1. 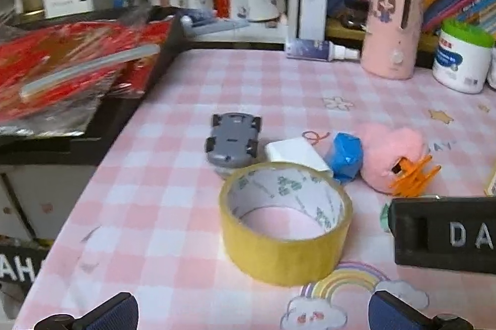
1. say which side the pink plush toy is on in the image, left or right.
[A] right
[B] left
[A]
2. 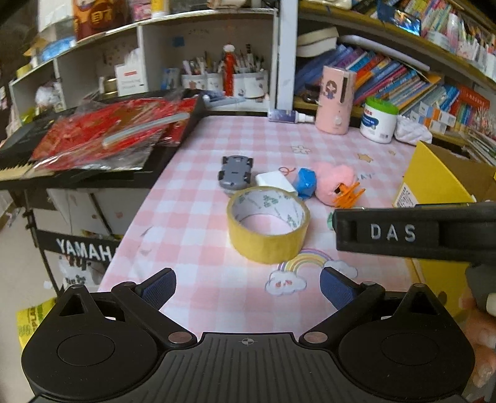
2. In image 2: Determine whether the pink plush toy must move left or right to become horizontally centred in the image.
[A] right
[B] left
[B]
